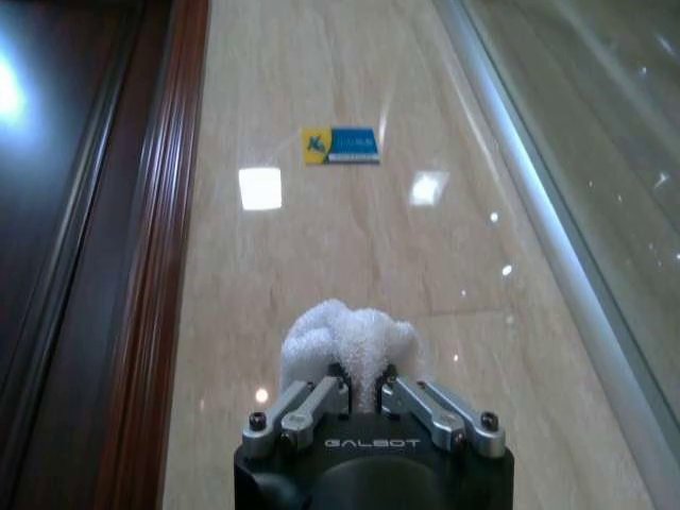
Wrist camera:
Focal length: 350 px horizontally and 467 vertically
Input: Is the point at (329, 333) farther from the camera than the point at (414, 412), or is it the other way around?
Output: the point at (329, 333)
Input: the depth at the towel at (352, 339)? (Unit: metres)
Output: about 0.188 m
Input: Which of the point at (290, 446) or the point at (328, 387) is the shorter distance from the camera?
Output: the point at (290, 446)
Input: Estimate how far from the lens the point at (315, 339) is. (Unit: metres)
Output: about 0.199 m
Input: what is distance of the point at (442, 434) to the camera
(Unit: metres)
Output: about 0.126 m
Input: How long would a straight line from the point at (329, 333) to the towel at (352, 339) be? (Unit: metres)
Output: about 0.016 m
Input: I need the actual distance from the point at (442, 434) to the point at (328, 387), not the on-screen one. (Unit: metres)
Output: about 0.054 m
